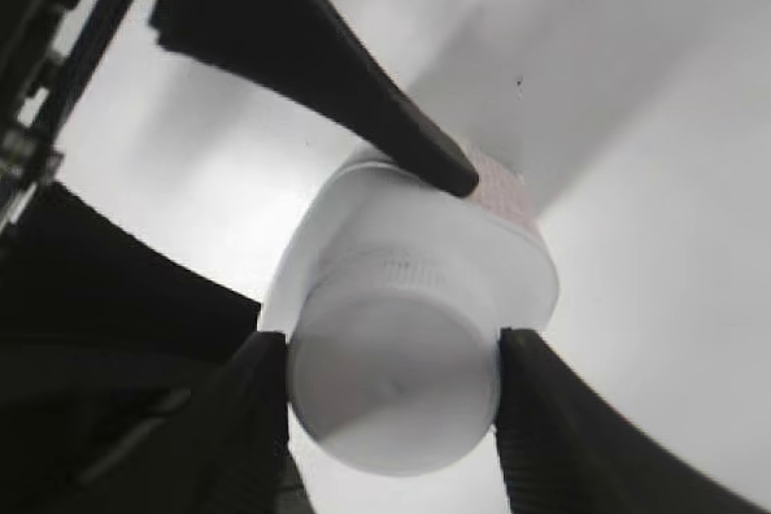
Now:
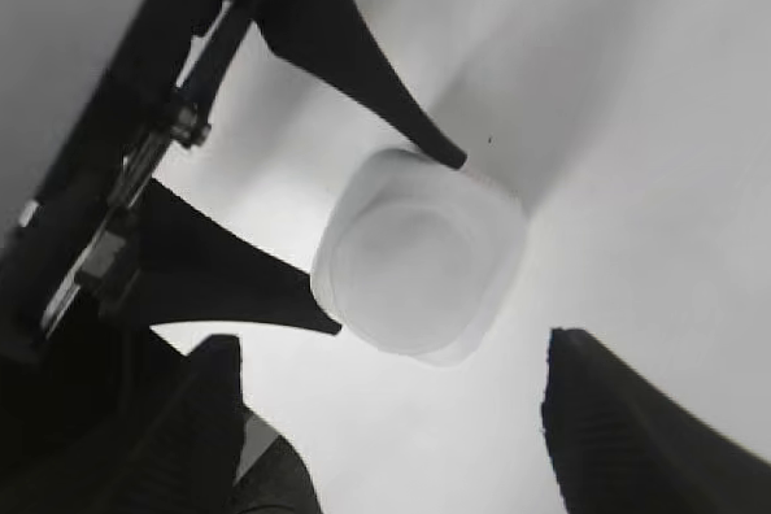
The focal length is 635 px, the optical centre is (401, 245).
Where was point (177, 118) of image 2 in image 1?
[0, 146]
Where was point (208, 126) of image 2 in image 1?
[56, 153]
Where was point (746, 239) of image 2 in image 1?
out of view
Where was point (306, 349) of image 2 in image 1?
hidden
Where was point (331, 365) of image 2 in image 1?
hidden
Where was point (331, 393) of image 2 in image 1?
hidden
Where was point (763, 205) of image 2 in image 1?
out of view
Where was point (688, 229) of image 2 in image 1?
[762, 234]
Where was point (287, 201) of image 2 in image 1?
[258, 178]
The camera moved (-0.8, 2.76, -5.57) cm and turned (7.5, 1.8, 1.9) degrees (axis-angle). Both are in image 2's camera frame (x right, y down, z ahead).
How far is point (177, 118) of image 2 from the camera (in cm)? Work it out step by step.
Match in image 1: (0, 146)
Lens distortion: small
Without the rotation = (0, 146) rotated by (-7.5, -1.8, -1.9) degrees = (-26, 242)
Parallax in x = -26 - 177 = -203 px
Pixels from centre = -26 - 401 = -427 px
Depth = (focal length × move right - pixels from centre × move ahead) / parallax = (635 × (-0.8) - (-427) × (-5.57)) / (-203) = (-508 - 2378.39) / (-203) = -2886.39 / (-203) = 14.2 cm
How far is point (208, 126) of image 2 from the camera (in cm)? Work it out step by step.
Match in image 1: (56, 153)
Lens distortion: small
Without the rotation = (56, 153) rotated by (-7.5, -1.8, -1.9) degrees = (32, 248)
Parallax in x = 32 - 208 = -176 px
Pixels from centre = 32 - 401 = -369 px
Depth = (focal length × move right - pixels from centre × move ahead) / parallax = (635 × (-0.8) - (-369) × (-5.57)) / (-176) = (-508 - 2055.33) / (-176) = -2563.33 / (-176) = 14.6 cm
